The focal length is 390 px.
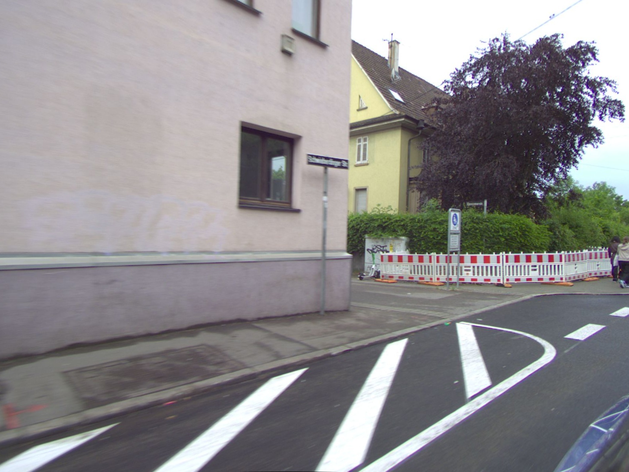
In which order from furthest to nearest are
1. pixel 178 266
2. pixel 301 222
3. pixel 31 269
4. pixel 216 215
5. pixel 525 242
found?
pixel 525 242
pixel 301 222
pixel 216 215
pixel 178 266
pixel 31 269

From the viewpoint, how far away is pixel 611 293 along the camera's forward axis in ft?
38.6

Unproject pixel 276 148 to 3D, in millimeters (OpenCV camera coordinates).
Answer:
(-951, -2102, 9648)

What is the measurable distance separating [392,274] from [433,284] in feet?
6.16

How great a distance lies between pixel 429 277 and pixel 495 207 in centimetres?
726

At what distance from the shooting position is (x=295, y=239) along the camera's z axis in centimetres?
727

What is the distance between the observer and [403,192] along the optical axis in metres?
22.5

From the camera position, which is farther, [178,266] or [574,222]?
[574,222]

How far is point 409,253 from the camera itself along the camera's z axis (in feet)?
47.6

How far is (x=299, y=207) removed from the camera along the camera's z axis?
7.35 m

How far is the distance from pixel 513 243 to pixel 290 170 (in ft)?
39.1

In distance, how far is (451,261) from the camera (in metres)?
13.8

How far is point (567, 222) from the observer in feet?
69.7

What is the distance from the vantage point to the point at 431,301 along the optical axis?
32.3ft

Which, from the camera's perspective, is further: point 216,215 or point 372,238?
point 372,238

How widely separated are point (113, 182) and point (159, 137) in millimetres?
903

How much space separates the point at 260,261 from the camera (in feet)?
21.5

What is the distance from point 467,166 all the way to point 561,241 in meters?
5.70

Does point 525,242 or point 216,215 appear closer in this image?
point 216,215

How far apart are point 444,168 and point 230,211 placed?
14.1 meters

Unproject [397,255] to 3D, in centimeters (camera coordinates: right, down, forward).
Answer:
(306, 72, 1479)

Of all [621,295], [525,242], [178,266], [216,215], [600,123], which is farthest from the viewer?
[600,123]

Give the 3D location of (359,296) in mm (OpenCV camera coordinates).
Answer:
(1215, 1571, 10653)
